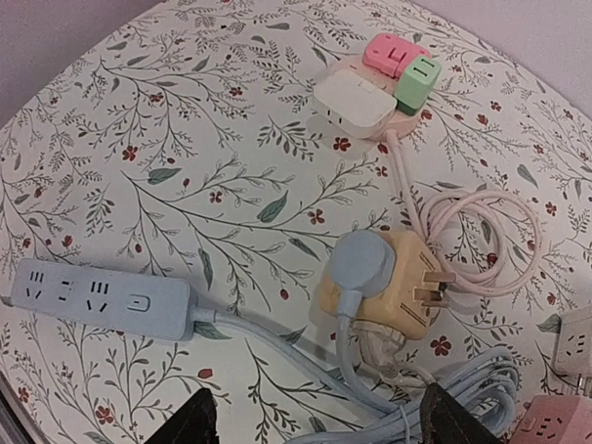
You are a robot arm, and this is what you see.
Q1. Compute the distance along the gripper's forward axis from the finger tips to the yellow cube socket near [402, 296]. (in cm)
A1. Close to 8.5 cm.

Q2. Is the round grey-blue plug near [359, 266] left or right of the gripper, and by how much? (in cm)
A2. Roughly 2.4 cm right for the round grey-blue plug near [359, 266].

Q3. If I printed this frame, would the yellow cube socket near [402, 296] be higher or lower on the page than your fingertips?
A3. The yellow cube socket near [402, 296] is higher in the frame.

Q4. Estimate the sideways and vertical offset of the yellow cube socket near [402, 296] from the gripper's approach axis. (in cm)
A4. The alignment correction needed for the yellow cube socket near [402, 296] in the tool frame is 4.9 cm right and 2.0 cm down.

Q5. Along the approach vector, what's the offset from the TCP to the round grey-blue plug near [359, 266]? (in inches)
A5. That'd be 3.6 in.

